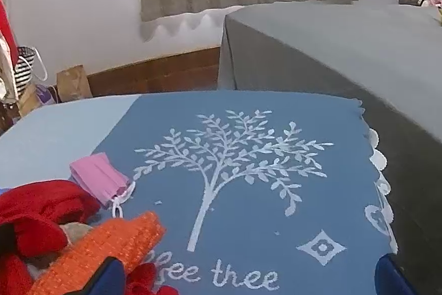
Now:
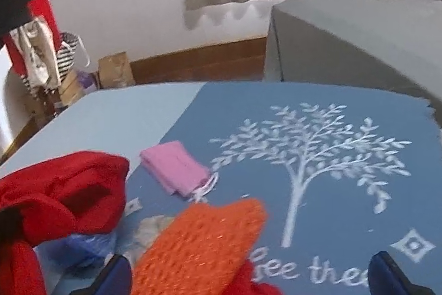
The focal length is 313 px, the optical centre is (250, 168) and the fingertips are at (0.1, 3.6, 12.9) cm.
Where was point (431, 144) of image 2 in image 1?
[357, 144]
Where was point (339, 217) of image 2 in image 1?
[247, 220]
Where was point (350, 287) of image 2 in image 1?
[251, 290]
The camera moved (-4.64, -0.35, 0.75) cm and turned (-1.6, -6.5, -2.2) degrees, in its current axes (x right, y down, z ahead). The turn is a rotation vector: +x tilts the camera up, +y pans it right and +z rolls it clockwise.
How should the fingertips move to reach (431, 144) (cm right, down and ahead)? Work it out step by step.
Match in image 1: (357, 144)
Lens distortion: too large to triangulate
Estimated depth ≈ 30.0 cm
Right of the camera ≈ 19.7 cm
Down from the camera ≈ -2.6 cm
From the fingertips = (right, down, depth) - fingertips = (19.7, -2.6, 30.0) - (0.1, 3.6, 12.9) = (19.6, -6.2, 17.1) cm
Between the fingers? no
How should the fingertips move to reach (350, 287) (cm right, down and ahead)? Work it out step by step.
Match in image 1: (251, 290)
Lens distortion: too large to triangulate
Estimated depth ≈ 18.5 cm
Right of the camera ≈ 6.5 cm
Down from the camera ≈ 7.7 cm
From the fingertips = (right, down, depth) - fingertips = (6.5, 7.7, 18.5) - (0.1, 3.6, 12.9) = (6.4, 4.1, 5.6) cm
Between the fingers? no
